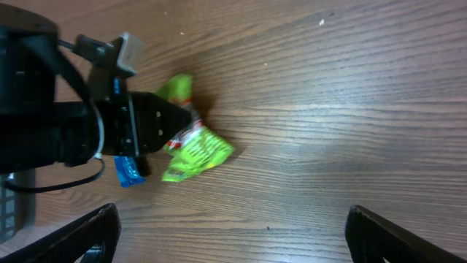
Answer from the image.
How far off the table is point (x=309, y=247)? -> 0.0 in
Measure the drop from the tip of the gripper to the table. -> 9.4 in
